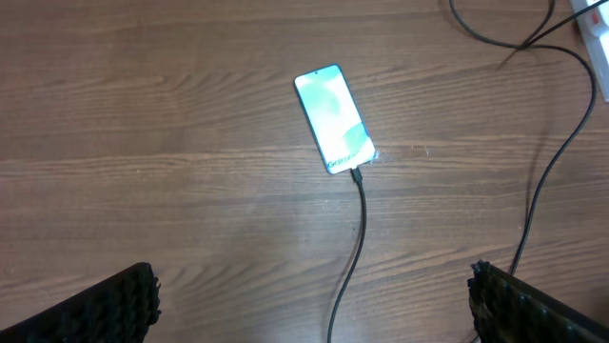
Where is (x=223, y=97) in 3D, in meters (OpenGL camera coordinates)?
(-0.123, 0.112, -0.465)

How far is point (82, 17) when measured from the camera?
47.8 cm

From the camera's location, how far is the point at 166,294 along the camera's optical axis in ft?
1.366

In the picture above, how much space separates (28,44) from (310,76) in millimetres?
433

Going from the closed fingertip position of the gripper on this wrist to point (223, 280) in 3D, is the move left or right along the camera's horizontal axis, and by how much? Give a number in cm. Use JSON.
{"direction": "left", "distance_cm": 11.1}

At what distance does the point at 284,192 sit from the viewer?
445 mm

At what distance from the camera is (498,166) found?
0.464 m

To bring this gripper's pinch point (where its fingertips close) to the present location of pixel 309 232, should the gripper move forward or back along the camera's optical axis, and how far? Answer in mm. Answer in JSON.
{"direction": "forward", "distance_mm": 342}

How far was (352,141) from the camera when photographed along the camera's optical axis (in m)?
0.452

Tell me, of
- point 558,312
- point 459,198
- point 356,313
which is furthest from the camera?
point 459,198

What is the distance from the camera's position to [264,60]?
0.478 meters

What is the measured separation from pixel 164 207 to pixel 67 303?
1.299ft

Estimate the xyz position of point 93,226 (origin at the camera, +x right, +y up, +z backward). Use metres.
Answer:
(-0.295, -0.075, -0.427)

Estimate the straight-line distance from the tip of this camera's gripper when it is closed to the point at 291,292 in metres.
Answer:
0.353

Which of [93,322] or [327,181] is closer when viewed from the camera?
[93,322]

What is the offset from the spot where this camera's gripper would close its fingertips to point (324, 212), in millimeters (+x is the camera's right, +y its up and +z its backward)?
(28, -24, -347)

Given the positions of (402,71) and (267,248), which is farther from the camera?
(402,71)

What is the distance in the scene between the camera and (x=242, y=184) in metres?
0.444

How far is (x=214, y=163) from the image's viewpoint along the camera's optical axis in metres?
0.448

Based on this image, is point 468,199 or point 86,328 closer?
point 86,328

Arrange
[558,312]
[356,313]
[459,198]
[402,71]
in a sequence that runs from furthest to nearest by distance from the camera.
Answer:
[402,71], [459,198], [356,313], [558,312]

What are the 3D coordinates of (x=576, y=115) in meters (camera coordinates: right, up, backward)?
(0.428, 0.089, -0.483)

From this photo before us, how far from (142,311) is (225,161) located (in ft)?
1.212

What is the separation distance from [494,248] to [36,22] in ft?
2.521

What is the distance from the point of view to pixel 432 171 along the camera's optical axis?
45.9 cm

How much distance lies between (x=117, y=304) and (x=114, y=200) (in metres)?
0.419

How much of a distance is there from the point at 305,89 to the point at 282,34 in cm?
10.2
